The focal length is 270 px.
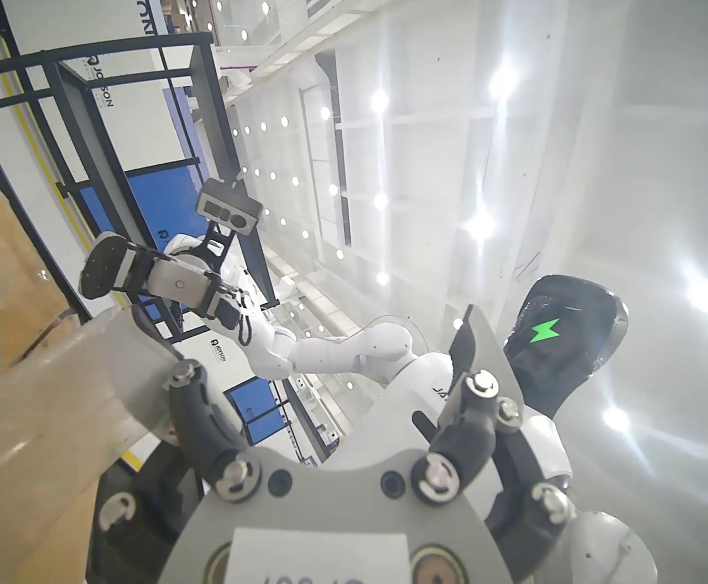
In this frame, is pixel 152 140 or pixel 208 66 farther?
pixel 152 140

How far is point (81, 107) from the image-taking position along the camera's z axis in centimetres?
64.9

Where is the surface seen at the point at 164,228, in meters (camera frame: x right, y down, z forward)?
(-1.765, -0.697, 2.621)

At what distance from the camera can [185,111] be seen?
2380 mm

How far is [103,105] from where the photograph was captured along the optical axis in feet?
6.522

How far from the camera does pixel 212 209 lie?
0.290 m

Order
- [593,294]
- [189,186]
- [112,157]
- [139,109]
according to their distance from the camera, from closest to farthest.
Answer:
[593,294], [112,157], [139,109], [189,186]

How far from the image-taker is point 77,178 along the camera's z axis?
2134 millimetres

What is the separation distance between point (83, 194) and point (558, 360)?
334.9cm

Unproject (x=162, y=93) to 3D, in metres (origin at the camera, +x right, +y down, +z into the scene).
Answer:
(-1.543, -1.793, 2.188)

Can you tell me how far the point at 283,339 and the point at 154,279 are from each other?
0.426 m

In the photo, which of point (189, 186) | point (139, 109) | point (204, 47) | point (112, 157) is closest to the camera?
point (204, 47)

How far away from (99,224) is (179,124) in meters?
1.204

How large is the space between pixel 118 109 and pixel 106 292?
290.5 centimetres

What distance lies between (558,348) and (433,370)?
22.5 centimetres

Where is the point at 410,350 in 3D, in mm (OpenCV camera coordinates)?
(167, 124, 614)

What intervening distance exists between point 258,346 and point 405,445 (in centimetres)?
39.0

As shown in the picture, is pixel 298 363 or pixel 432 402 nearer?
pixel 432 402

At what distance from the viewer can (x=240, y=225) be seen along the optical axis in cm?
30.7

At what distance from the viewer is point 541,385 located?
1.533ft

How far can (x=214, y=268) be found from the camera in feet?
1.155

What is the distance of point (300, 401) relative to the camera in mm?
1553

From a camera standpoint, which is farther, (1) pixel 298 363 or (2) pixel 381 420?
(1) pixel 298 363
